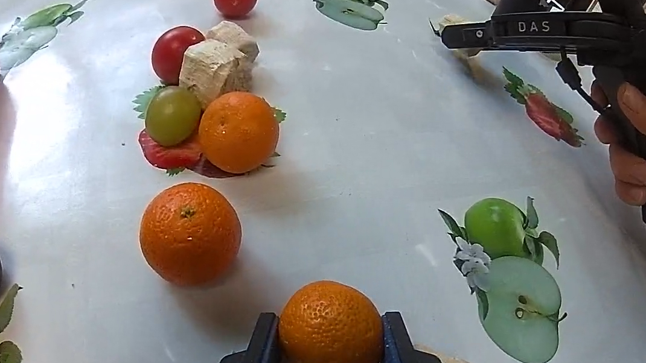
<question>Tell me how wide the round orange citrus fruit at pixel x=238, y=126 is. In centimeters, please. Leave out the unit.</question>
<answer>3.4</answer>
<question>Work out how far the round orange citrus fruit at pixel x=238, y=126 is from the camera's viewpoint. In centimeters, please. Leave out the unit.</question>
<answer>14.2</answer>
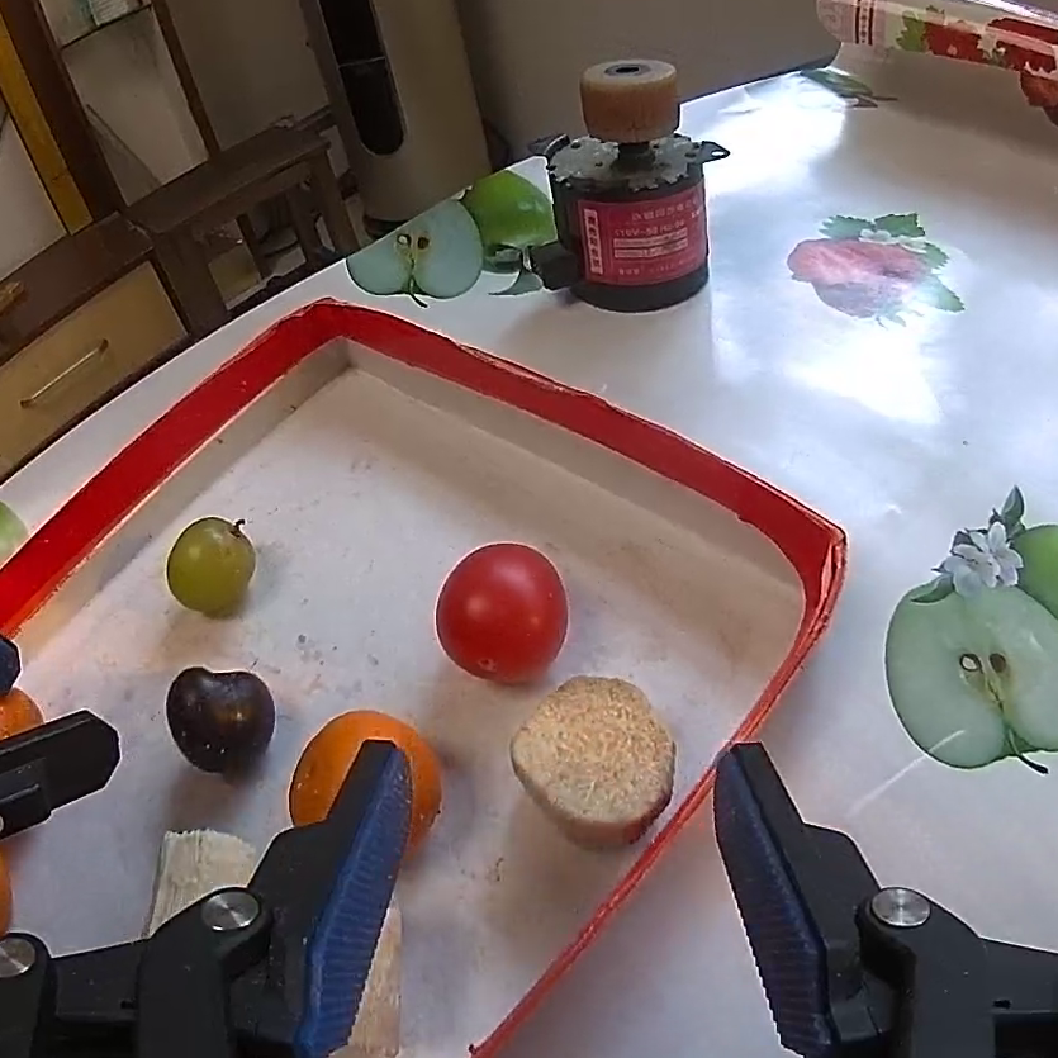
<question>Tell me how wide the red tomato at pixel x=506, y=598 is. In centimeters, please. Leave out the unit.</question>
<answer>3.1</answer>
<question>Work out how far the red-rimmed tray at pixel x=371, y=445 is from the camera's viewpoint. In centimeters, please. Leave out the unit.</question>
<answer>25.4</answer>
